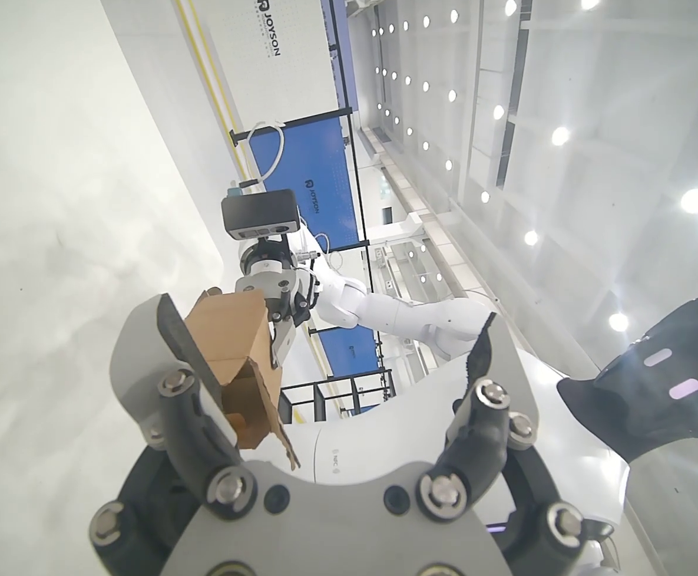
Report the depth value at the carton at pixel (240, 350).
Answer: About 0.197 meters.
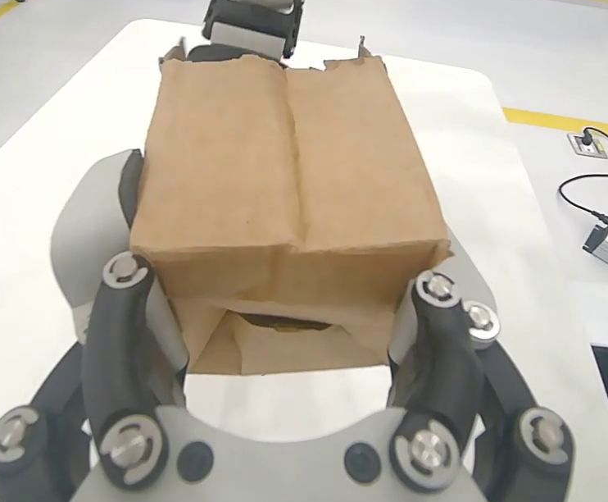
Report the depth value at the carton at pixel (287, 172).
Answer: About 0.099 meters.
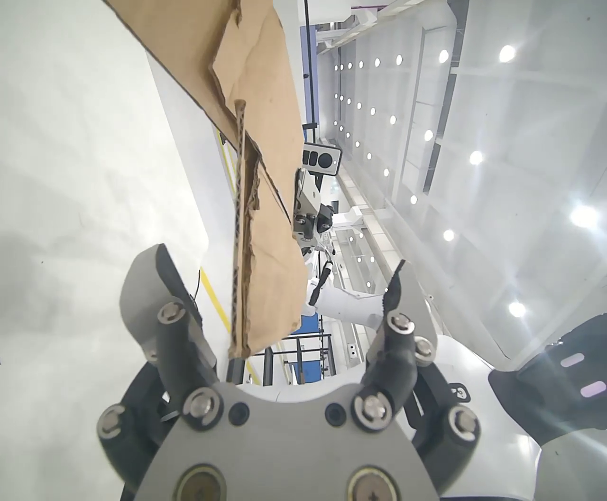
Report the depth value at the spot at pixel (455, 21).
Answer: About 3.408 meters.
